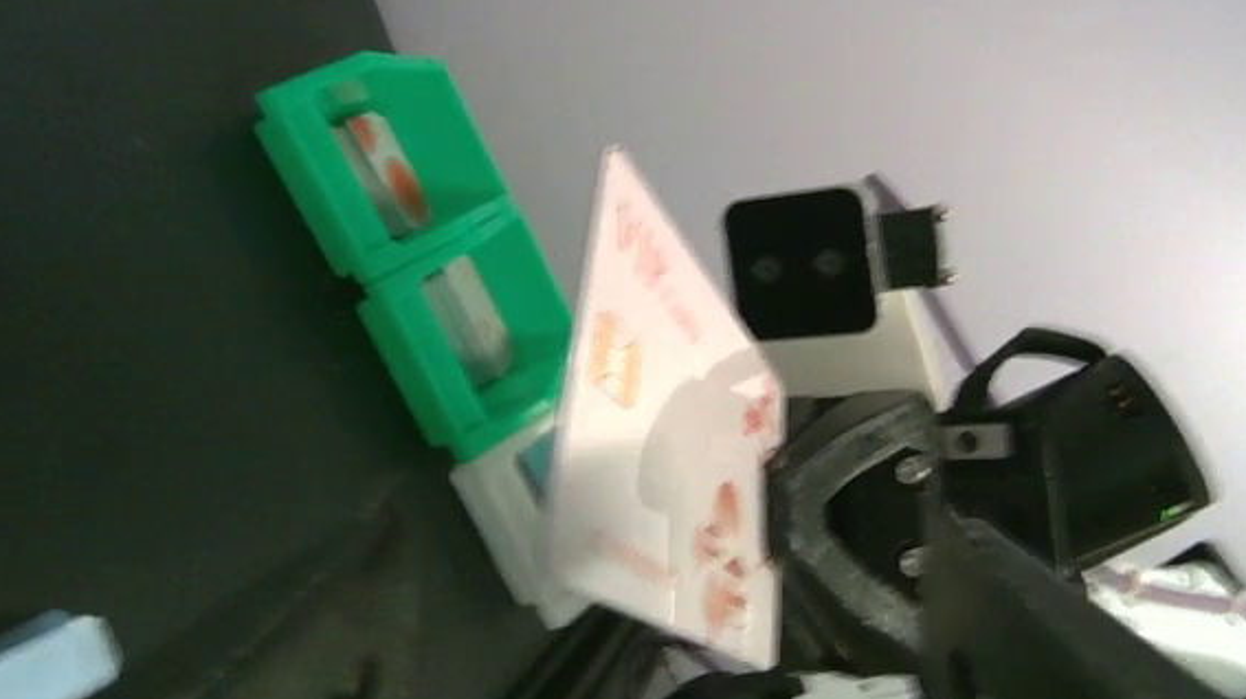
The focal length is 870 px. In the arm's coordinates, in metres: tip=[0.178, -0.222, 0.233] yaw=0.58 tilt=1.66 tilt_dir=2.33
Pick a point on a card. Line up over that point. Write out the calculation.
Card: pixel (660, 412)
Where the gripper would land: (613, 584)
Error right in the picture ~ -0.007 m (as if seen from straight overhead; perspective puts the point's pixel right of the landing spot)
Error up in the picture ~ 0.022 m
Picture right, in the arm's axes = (cos(yaw), sin(yaw)) = (cos(0.58), sin(0.58)) = (0.836, 0.548)
Picture up, in the arm's axes = (-sin(yaw), cos(yaw)) = (-0.548, 0.836)
Move = error right * picture right + error up * picture up = -0.007 * (0.836, 0.548) + 0.022 * (-0.548, 0.836) = (-0.018, 0.015) m
Target = tip + move = (0.178, -0.222) + (-0.018, 0.015) = (0.160, -0.207) m
Length of the move = sqrt((-0.018)**2 + 0.015**2) = 0.023 m
Already lined up (within 0.02 m)? 0.023 >= 0.02, so no
